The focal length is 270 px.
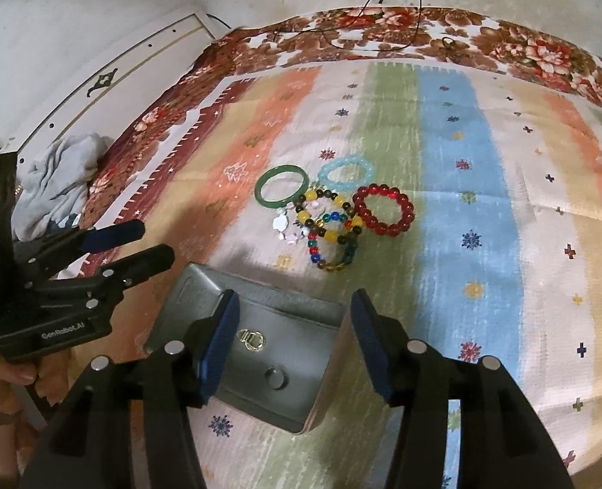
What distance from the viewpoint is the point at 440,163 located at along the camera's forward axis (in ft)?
0.986

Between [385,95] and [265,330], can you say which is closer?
[265,330]

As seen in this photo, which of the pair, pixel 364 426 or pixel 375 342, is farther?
pixel 364 426

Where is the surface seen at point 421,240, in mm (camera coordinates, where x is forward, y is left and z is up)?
(253, -124, 3)

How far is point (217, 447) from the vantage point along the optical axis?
177 millimetres

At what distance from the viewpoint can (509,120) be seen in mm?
310

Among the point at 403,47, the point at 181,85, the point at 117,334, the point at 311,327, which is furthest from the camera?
the point at 181,85

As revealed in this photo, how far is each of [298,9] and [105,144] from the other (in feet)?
2.896

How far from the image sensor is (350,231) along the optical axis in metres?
0.270

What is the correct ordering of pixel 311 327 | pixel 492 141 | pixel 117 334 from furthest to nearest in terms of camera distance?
pixel 492 141 → pixel 117 334 → pixel 311 327

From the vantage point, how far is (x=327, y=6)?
2.303 ft

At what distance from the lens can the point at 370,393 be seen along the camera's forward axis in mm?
187

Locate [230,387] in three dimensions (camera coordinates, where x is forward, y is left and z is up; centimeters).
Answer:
(21.3, 6.5, -13.4)

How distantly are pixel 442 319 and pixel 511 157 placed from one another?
263 millimetres

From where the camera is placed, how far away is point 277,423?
13.8 cm

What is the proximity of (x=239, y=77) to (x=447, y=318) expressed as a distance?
2.492ft

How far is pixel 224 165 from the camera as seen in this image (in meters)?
0.403

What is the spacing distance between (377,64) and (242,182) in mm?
439

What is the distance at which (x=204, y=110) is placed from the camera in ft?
1.843

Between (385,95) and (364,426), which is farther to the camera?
(385,95)

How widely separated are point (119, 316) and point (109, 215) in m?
0.234

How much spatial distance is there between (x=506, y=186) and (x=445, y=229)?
0.389 feet

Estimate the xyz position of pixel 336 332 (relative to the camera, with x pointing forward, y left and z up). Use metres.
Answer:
(0.223, -0.031, -0.077)
